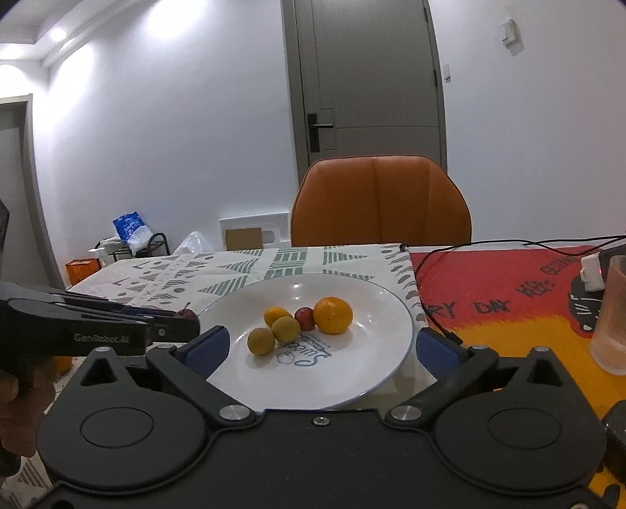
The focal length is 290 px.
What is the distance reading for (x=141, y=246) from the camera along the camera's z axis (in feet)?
5.55

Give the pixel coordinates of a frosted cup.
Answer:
(610,317)

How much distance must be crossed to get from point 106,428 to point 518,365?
110 mm

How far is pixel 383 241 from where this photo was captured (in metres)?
0.79

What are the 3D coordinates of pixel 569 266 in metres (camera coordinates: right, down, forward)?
(0.427, 0.015, 0.368)

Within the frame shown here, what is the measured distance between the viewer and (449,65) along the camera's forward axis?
119.1cm

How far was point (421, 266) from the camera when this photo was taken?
437mm

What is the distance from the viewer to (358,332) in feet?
0.92

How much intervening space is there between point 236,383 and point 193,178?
177.5 cm

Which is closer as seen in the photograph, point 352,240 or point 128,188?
point 352,240

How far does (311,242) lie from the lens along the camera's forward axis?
708 mm

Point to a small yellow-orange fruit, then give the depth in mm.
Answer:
(274, 315), 294 mm

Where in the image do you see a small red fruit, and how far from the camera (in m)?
[304, 318], 0.286 m

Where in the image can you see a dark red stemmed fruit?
[187,313]

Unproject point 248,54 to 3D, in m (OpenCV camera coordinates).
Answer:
(-0.439, -1.222, 1.402)

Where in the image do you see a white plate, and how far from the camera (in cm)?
(352,375), 22.5 cm

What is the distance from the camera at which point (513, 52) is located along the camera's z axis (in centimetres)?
62.2

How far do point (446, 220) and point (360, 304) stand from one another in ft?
1.71

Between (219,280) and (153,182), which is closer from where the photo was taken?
(219,280)

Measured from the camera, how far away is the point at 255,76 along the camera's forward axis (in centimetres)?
145.4

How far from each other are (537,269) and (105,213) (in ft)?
8.35
